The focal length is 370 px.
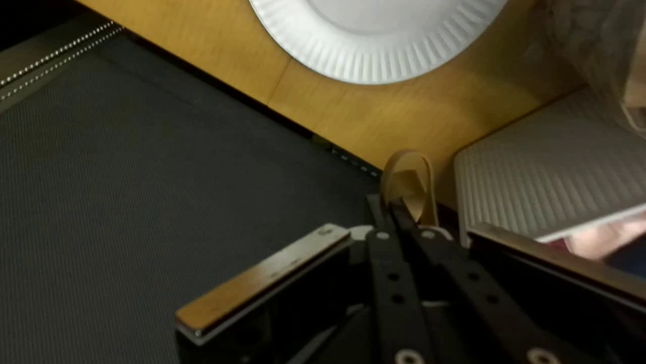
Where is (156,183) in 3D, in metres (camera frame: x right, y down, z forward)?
(-0.158, 0.000, 0.352)

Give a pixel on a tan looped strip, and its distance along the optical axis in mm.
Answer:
[431,208], 171 mm

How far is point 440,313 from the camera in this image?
0.09 meters

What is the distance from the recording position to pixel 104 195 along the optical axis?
0.33 m

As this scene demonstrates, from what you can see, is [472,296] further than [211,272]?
No

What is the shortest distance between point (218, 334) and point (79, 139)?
0.34 metres

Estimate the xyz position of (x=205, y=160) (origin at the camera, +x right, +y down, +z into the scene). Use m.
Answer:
(-0.123, -0.023, 0.388)

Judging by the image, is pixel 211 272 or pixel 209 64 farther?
pixel 209 64

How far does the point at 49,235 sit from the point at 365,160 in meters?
0.31

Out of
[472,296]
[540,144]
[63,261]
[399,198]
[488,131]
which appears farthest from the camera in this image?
[488,131]

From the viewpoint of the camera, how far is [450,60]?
1.131 feet

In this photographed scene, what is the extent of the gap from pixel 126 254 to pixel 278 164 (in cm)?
18.1

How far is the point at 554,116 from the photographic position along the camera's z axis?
1.101 ft

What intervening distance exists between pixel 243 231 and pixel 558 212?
0.26 metres

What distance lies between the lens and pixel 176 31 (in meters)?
0.37

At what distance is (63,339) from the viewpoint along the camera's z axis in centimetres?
25.6

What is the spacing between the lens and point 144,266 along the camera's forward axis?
0.986 feet

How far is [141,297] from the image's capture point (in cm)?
28.8
